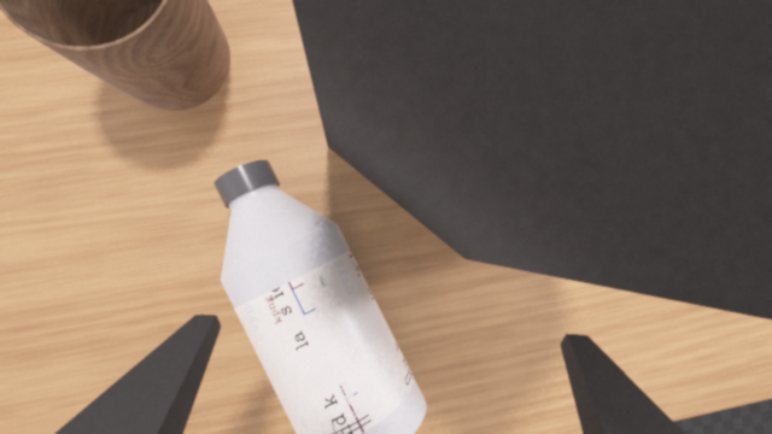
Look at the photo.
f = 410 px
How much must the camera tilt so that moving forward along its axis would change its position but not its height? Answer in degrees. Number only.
84
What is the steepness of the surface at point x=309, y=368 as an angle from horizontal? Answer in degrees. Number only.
12
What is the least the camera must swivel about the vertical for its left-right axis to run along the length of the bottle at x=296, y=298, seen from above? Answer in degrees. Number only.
63
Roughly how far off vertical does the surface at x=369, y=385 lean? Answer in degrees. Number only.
65
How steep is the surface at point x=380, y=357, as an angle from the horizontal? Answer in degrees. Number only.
46
